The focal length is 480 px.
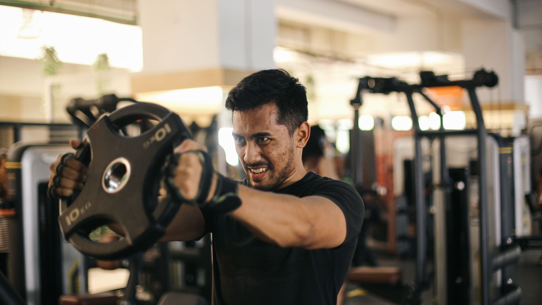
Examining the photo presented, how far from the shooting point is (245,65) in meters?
3.83

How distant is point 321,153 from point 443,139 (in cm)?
99

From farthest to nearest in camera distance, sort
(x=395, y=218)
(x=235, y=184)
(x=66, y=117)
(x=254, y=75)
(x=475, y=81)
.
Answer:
(x=66, y=117) → (x=395, y=218) → (x=475, y=81) → (x=254, y=75) → (x=235, y=184)

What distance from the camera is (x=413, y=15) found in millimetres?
8812

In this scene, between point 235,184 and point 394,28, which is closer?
point 235,184

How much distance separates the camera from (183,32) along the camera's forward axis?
384 cm

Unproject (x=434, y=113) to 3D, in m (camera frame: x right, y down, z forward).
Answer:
(3.68, -0.87, 10.85)

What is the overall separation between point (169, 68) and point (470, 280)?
288cm

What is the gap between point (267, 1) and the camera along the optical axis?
4004mm

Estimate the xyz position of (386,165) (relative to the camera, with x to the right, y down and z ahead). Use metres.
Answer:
(1.79, 0.20, 7.46)

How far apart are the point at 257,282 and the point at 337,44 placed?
9111 millimetres

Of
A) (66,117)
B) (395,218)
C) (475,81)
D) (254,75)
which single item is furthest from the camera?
(66,117)

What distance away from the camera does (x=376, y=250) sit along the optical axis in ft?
21.8

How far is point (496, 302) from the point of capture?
11.0 feet

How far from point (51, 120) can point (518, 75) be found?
6916 mm

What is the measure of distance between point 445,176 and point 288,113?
291 centimetres

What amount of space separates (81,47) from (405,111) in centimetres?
941

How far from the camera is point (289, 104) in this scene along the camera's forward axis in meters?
1.13

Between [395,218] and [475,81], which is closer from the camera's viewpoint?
[475,81]

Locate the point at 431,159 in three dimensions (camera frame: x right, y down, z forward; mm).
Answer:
(1315, 55, 3955)

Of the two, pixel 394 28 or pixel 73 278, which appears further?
pixel 394 28

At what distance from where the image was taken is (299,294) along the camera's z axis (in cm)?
107

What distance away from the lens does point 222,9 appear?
3.64m
